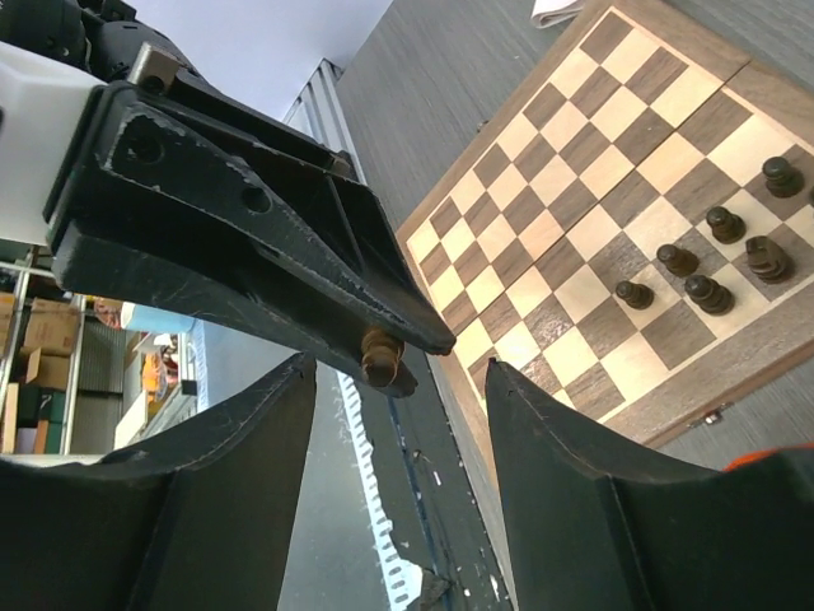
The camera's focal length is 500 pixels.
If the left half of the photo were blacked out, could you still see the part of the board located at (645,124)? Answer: Yes
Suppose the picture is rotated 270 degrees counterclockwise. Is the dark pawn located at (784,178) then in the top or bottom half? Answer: Bottom
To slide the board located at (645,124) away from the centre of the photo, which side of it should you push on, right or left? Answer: Left
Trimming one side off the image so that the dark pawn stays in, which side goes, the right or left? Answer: Left
